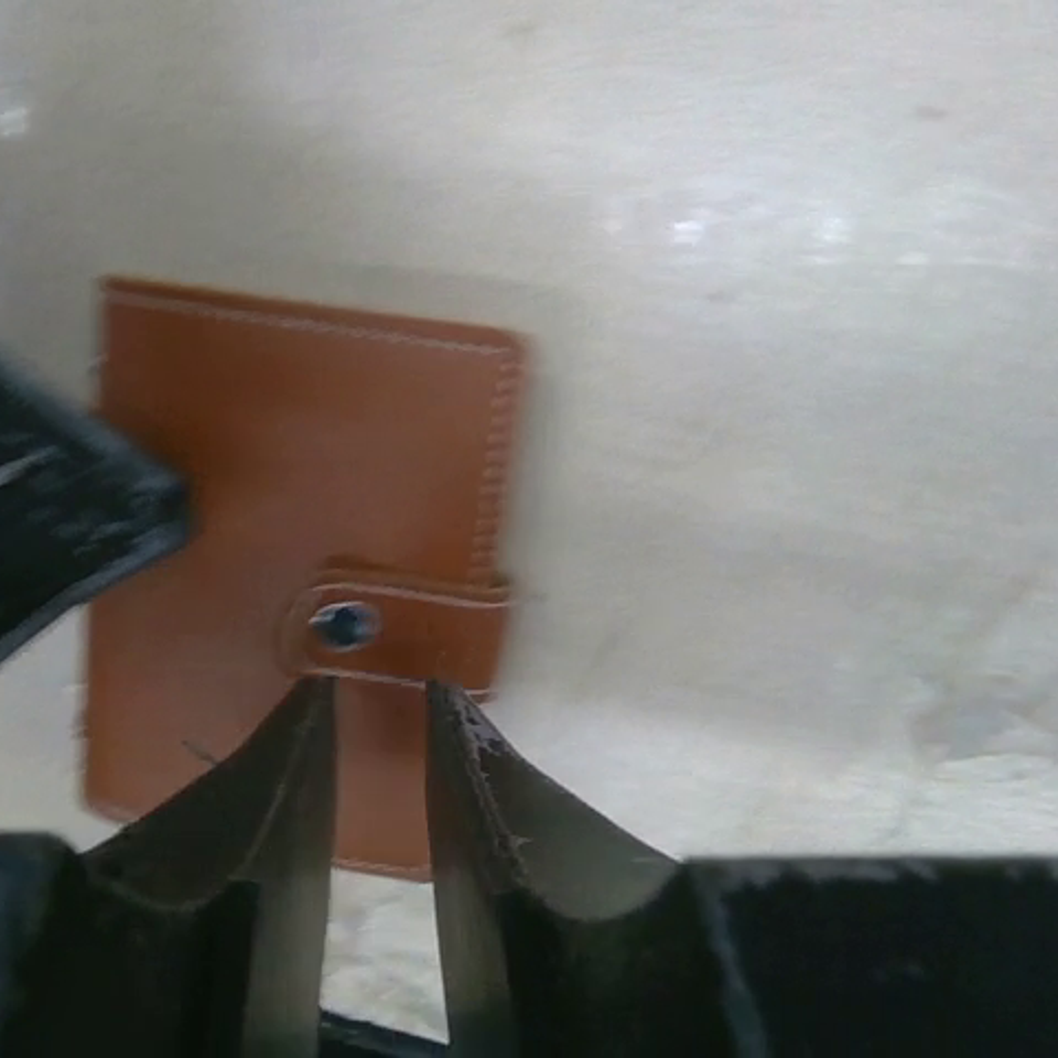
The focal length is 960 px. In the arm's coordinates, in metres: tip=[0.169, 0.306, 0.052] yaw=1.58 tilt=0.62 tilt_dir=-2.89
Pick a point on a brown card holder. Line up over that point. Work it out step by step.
Brown card holder: pixel (325, 413)
Where the gripper would land: (402, 663)
Gap right in the image: about -0.014 m
Gap up in the image: about 0.044 m
Image right, in the arm's axes = (cos(yaw), sin(yaw)) = (cos(1.58), sin(1.58)) = (-0.009, 1.000)
Image up, in the arm's axes = (-sin(yaw), cos(yaw)) = (-1.000, -0.009)
Move = gap right * image right + gap up * image up = -0.014 * (-0.009, 1.000) + 0.044 * (-1.000, -0.009) = (-0.044, -0.014) m
Target = tip + move = (0.169, 0.306) + (-0.044, -0.014) = (0.125, 0.292) m
Distance to move = sqrt((-0.044)^2 + (-0.014)^2) = 0.046 m
Lined up before moving (within 0.02 m)? 0.046 >= 0.02, so no
